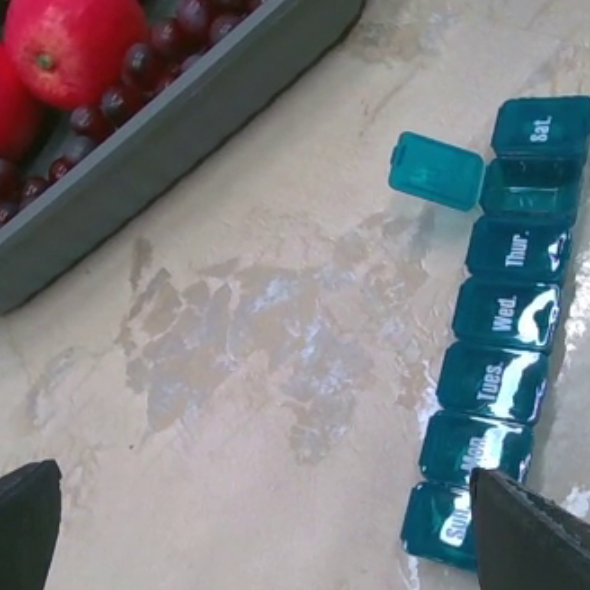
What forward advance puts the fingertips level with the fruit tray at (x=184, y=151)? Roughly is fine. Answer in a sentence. Projected onto the approach axis, the distance from the fingertips to the fruit tray at (x=184, y=151) comes to 254 millimeters.
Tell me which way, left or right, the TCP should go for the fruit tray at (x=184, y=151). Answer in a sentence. Relative to my fingers, the fruit tray at (x=184, y=151) is on my left.
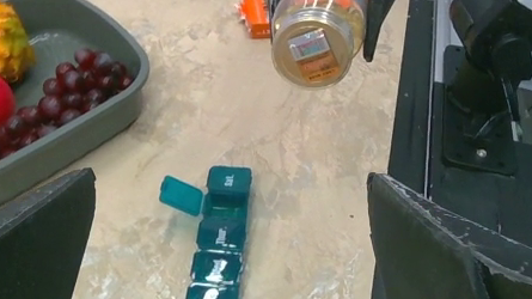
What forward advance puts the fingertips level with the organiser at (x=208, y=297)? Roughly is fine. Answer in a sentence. Projected onto the approach axis, the distance from the fingertips to the organiser at (x=208, y=297) comes to 47 millimeters.
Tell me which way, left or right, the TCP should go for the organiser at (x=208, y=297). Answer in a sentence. Relative to my fingers, the organiser at (x=208, y=297) is on my left.
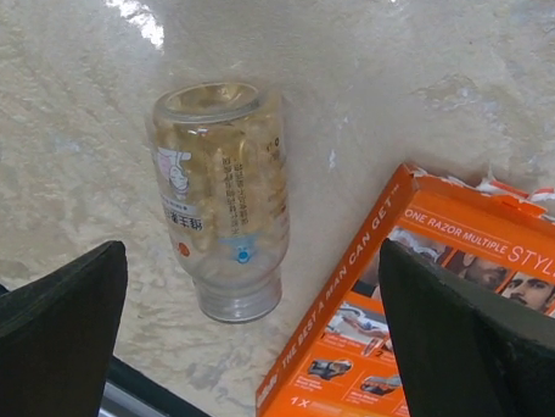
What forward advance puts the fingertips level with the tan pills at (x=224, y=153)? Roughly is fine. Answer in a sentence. Projected onto the approach axis, the distance from the fingertips to the tan pills at (x=224, y=153) comes to 33 millimeters.
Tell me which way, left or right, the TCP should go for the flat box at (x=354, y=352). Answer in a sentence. Relative to my fingers, the flat box at (x=354, y=352) is on my right.
